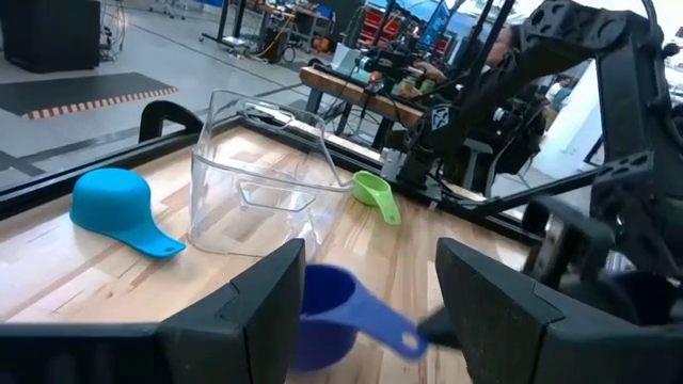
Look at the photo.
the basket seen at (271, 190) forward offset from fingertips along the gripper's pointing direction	22cm
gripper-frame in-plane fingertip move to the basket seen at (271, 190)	left: 8cm; down: 6cm
